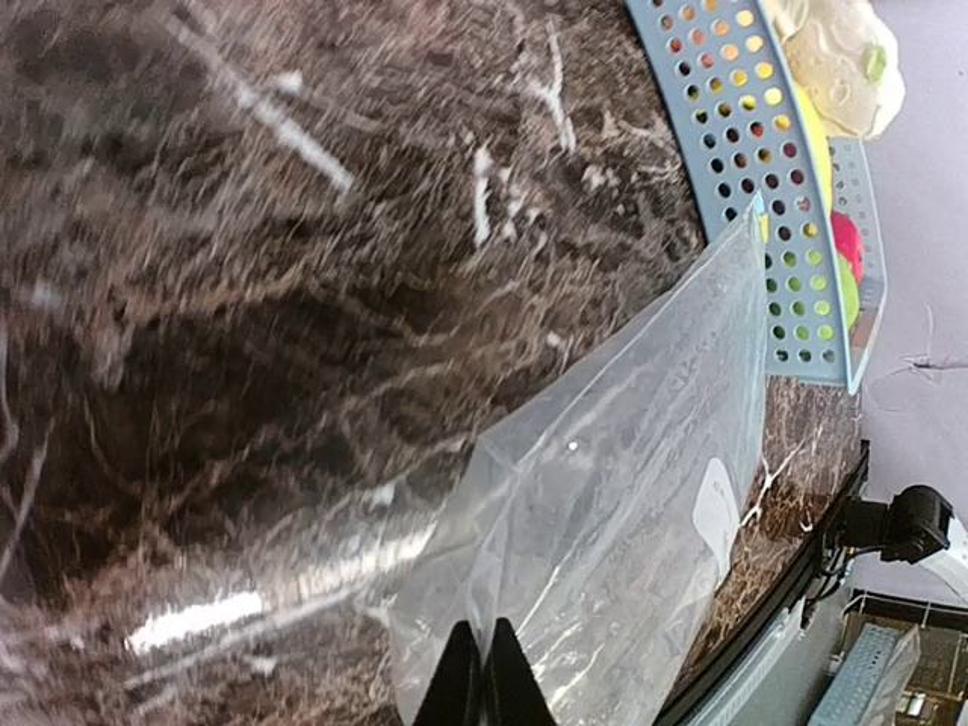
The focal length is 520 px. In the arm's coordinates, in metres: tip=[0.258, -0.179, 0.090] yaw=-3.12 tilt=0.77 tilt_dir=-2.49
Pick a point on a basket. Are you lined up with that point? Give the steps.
Basket: at (717, 64)
Spot straight below the gripper: (328, 539)
Gap right in the picture ≈ 0.187 m
Gap up in the picture ≈ 0.215 m
Picture right, in the arm's axes = (cos(yaw), sin(yaw)) = (cos(-3.12), sin(-3.12)) = (-1.000, -0.022)
Picture up, in the arm's axes = (-sin(yaw), cos(yaw)) = (0.022, -1.000)
Move = gap right * picture right + gap up * picture up = 0.187 * (-1.000, -0.022) + 0.215 * (0.022, -1.000) = (-0.182, -0.219) m
New position = tip + move = (0.258, -0.179) + (-0.182, -0.219) = (0.076, -0.398) m
Length of the move = sqrt((-0.182)^2 + (-0.219)^2) = 0.285 m
Lined up (within 0.02 m)? 0.285 >= 0.02, so no
